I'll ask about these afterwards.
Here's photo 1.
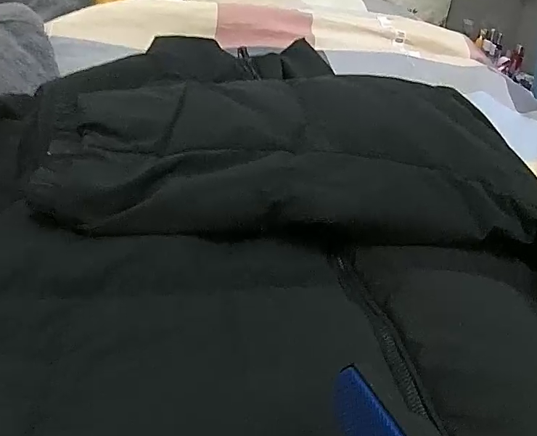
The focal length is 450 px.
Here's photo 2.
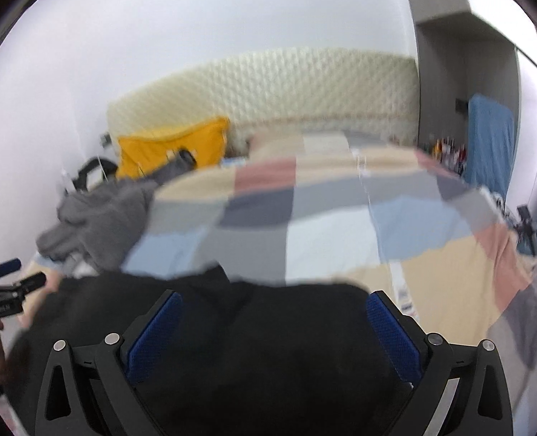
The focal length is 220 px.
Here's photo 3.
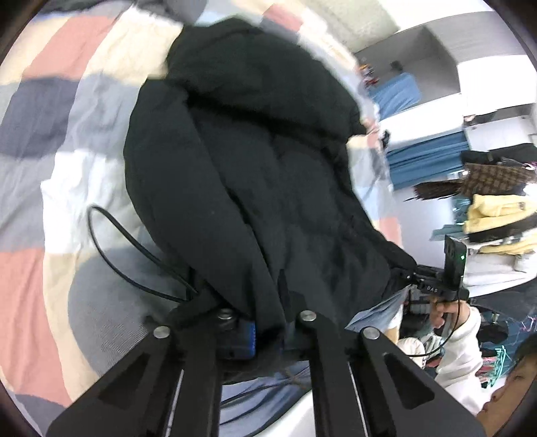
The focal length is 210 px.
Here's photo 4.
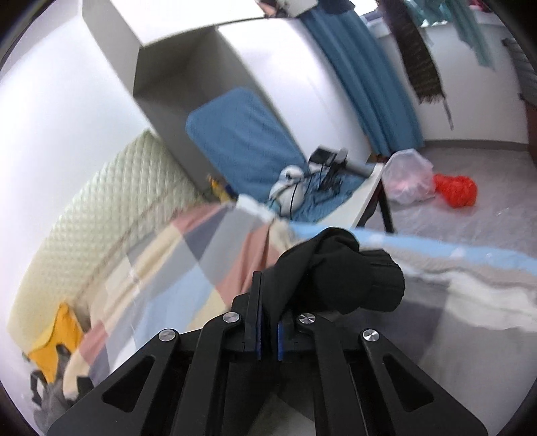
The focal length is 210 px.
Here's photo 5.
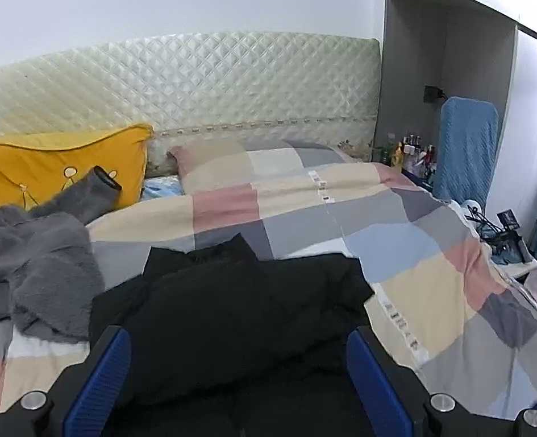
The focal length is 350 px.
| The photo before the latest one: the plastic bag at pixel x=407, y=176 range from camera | 0.907 m |
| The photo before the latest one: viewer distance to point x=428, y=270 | 0.177 m |
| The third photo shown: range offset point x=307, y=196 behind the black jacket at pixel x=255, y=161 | 0.064 m |
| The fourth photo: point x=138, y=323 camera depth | 0.397 m |
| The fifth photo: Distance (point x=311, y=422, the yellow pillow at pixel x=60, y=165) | 1.040 m |
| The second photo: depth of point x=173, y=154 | 0.913 m |
